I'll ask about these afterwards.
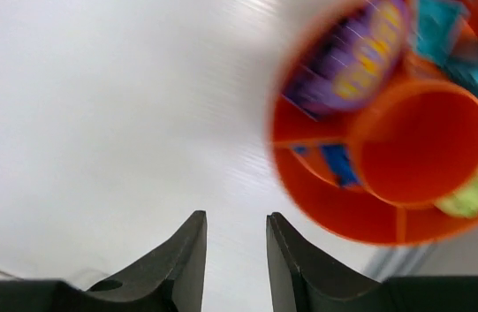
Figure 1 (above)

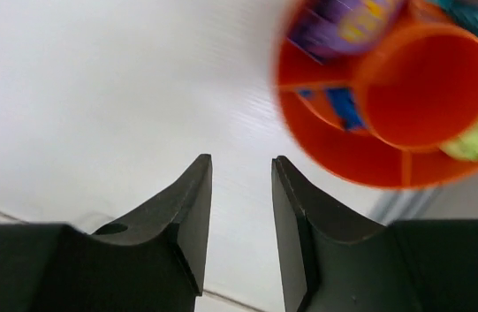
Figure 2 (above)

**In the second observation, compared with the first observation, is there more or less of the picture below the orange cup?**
more

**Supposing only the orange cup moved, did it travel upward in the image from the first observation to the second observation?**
yes

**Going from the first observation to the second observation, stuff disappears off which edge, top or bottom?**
top

